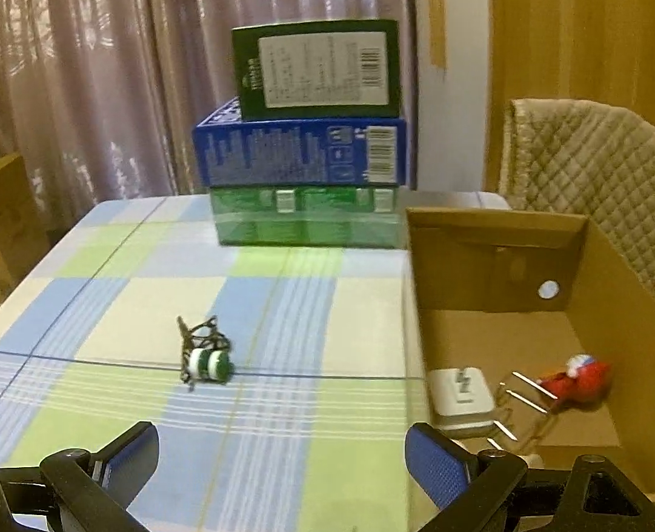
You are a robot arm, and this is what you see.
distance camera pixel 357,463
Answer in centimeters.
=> 35.1 centimeters
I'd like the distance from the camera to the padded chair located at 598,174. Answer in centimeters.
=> 69.9 centimeters
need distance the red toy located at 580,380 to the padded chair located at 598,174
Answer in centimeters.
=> 50.1 centimeters
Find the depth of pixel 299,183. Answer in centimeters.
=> 60.3 centimeters
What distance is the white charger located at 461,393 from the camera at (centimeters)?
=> 36.9 centimeters
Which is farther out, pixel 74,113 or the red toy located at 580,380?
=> pixel 74,113
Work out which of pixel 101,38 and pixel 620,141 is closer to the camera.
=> pixel 620,141
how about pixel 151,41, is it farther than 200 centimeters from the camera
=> no
